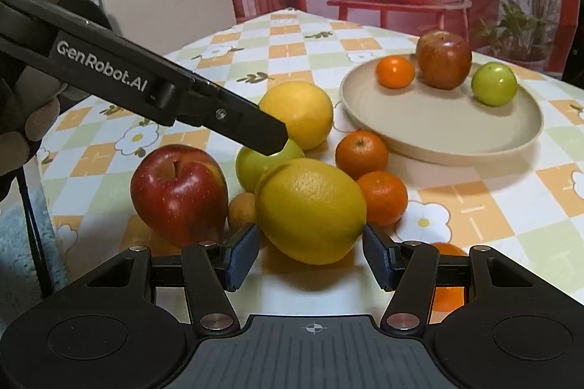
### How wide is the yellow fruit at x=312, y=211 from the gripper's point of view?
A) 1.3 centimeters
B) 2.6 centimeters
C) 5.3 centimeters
C) 5.3 centimeters

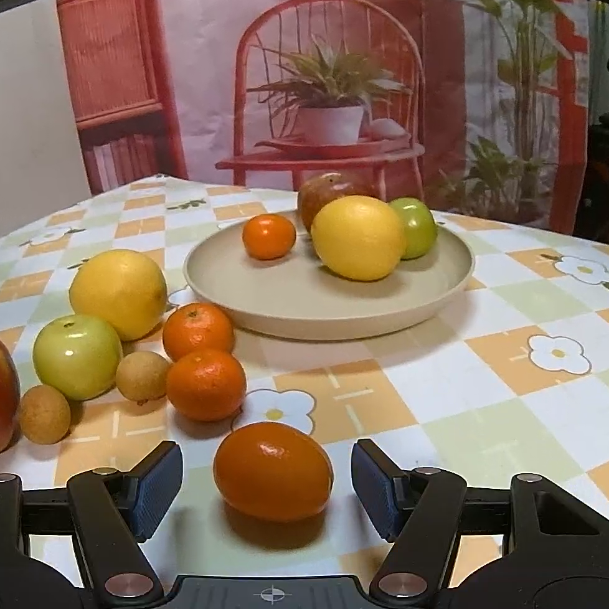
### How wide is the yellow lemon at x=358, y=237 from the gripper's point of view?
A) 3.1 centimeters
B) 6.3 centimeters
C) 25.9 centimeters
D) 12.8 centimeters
B) 6.3 centimeters

